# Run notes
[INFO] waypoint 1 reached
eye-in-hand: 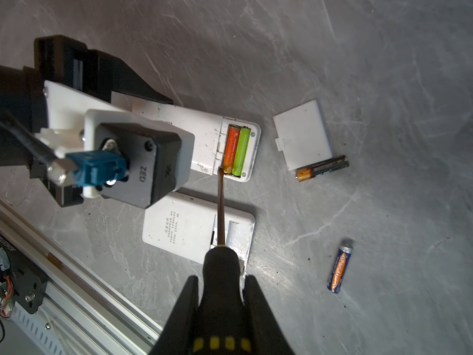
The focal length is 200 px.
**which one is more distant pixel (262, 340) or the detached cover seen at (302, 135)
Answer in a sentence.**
The detached cover seen at (302, 135) is the more distant one.

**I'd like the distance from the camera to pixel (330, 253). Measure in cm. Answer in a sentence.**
I'd say 19.6 centimeters.

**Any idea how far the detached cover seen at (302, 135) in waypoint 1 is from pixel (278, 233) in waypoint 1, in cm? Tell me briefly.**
About 9.2 centimeters.

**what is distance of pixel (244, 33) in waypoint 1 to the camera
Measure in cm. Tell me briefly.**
Around 18.9 centimeters.

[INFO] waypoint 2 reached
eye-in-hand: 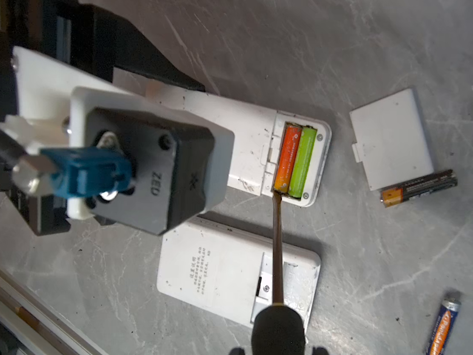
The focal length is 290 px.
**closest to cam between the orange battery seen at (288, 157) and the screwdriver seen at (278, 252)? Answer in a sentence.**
The screwdriver is in front.

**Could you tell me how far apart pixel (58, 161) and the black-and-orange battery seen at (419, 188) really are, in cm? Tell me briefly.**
~17.2 centimeters

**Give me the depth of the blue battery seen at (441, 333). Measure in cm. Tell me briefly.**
Roughly 15.3 centimeters.

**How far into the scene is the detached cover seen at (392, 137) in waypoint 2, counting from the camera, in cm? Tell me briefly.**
Roughly 16.8 centimeters.

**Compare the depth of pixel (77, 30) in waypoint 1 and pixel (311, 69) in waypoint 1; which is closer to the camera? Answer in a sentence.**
Pixel (311, 69) in waypoint 1 is the nearer one.

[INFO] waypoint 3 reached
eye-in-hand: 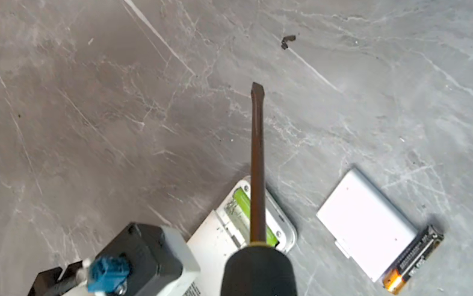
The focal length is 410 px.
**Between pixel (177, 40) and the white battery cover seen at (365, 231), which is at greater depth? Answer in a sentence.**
It would be pixel (177, 40).

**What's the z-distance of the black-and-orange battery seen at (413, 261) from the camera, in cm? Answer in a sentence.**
It's roughly 22.8 centimeters from the lens.

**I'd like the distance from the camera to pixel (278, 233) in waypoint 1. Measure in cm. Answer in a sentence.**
The depth is 20.4 centimeters.

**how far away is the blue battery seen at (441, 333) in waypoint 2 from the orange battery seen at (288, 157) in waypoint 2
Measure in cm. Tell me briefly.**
About 14.0 centimeters.

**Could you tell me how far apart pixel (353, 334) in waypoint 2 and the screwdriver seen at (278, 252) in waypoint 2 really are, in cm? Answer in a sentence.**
It's about 10.4 centimeters.

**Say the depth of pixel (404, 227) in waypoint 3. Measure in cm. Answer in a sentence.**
Pixel (404, 227) in waypoint 3 sits about 23.4 centimeters away.

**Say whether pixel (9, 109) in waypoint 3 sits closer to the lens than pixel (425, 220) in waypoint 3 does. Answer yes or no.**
No

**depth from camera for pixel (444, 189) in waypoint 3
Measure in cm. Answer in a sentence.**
I'd estimate 22.6 centimeters.

